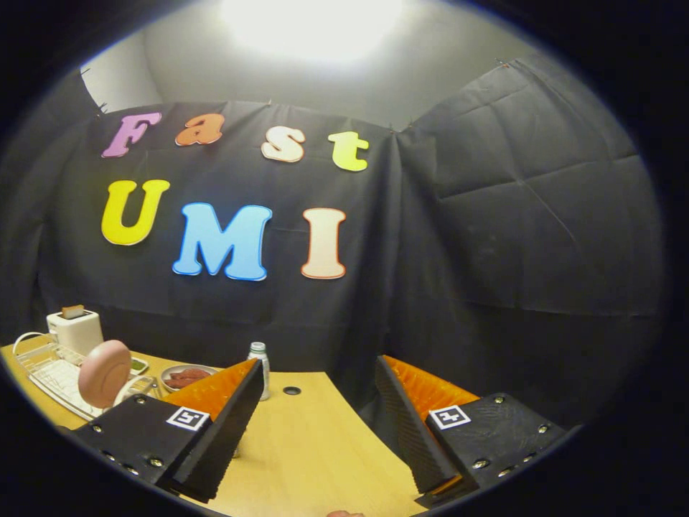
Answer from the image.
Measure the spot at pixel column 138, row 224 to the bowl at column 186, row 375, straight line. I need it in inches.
26.0

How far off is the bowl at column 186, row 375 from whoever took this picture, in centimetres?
48.1

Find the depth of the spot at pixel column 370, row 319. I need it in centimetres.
92.3

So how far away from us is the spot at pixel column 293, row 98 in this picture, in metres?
0.964

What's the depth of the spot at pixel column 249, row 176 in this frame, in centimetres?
82.6

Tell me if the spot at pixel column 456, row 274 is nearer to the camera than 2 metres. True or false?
true

